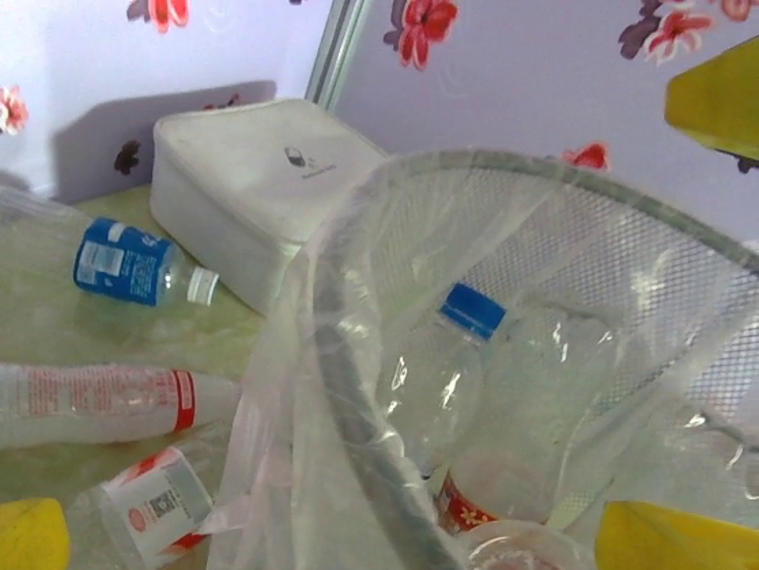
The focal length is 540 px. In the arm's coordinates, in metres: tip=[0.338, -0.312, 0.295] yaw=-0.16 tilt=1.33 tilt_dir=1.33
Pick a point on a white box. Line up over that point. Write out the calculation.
White box: pixel (256, 191)
Going straight down, the gripper lands: below the picture
Error right in the picture ≈ -0.018 m
Error up in the picture ≈ 0.401 m
Picture right, in the arm's axes = (cos(yaw), sin(yaw)) = (cos(-0.16), sin(-0.16)) = (0.987, -0.159)
Picture up, in the arm's axes = (-sin(yaw), cos(yaw)) = (0.159, 0.987)
Move = error right * picture right + error up * picture up = -0.018 * (0.987, -0.159) + 0.401 * (0.159, 0.987) = (0.046, 0.399) m
Target = tip + move = (0.338, -0.312) + (0.046, 0.399) = (0.384, 0.087) m
Length of the move = sqrt(0.046^2 + 0.399^2) = 0.402 m
Lined up already (within 0.02 m)? 0.402 >= 0.02, so no
